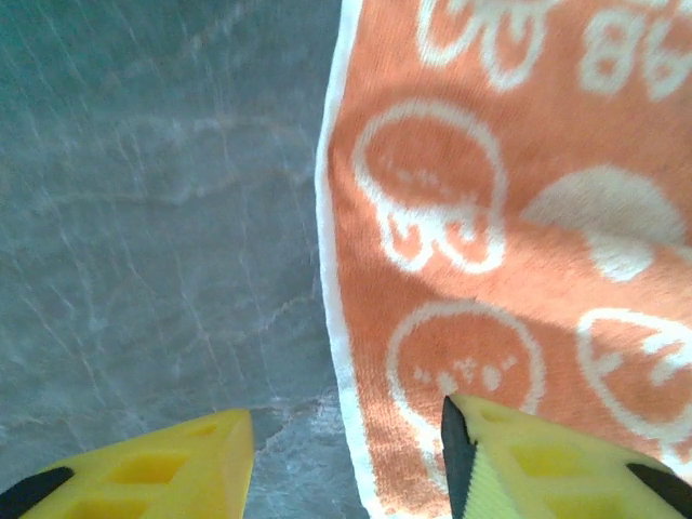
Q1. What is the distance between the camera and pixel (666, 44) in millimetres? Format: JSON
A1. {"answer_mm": 124}

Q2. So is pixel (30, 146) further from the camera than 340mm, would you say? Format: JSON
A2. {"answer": false}

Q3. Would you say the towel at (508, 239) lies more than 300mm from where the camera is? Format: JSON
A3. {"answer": false}

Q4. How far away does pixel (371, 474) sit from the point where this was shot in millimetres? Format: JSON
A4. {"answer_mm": 147}

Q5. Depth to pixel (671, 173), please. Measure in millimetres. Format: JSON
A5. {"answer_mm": 128}

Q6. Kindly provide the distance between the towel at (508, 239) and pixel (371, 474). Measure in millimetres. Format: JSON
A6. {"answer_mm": 92}

